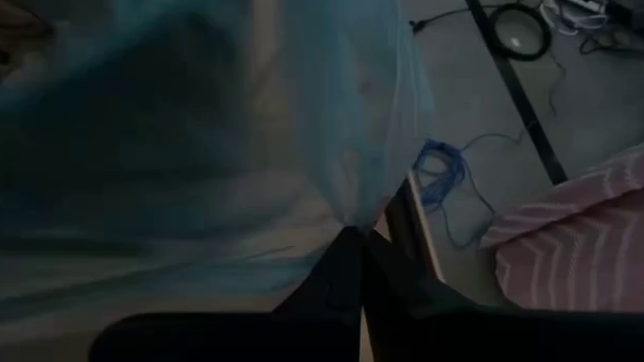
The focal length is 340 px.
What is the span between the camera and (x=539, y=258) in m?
0.813

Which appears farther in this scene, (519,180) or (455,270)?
(519,180)

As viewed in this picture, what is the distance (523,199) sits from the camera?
1.164 metres

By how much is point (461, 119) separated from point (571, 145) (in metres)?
0.446

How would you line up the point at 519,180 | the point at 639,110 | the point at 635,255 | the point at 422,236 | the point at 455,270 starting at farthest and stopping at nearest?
the point at 639,110
the point at 519,180
the point at 455,270
the point at 635,255
the point at 422,236

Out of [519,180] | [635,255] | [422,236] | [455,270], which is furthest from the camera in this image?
[519,180]

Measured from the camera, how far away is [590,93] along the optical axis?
4.611 feet

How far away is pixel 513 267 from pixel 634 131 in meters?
0.987

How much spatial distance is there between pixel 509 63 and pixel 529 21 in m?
0.289

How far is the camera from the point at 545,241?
0.809 m

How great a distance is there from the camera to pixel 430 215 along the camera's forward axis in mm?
1093

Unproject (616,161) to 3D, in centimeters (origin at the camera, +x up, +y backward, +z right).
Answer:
(3.8, -65.4, 57.3)

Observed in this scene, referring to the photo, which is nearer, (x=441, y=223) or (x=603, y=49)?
(x=441, y=223)

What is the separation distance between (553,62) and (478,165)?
683 millimetres

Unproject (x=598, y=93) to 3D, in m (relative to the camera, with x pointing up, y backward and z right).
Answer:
(0.366, -1.412, 1.160)

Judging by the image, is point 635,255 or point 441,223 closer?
point 635,255

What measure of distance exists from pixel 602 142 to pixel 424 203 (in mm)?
822

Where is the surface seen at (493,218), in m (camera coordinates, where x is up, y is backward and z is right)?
(-0.123, -1.118, 0.569)

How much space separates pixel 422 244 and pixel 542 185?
3.893ft

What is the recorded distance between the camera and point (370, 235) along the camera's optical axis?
0.096m

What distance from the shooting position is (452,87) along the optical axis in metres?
1.314

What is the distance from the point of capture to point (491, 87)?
1.342m

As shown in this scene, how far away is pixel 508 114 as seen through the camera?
4.264 feet
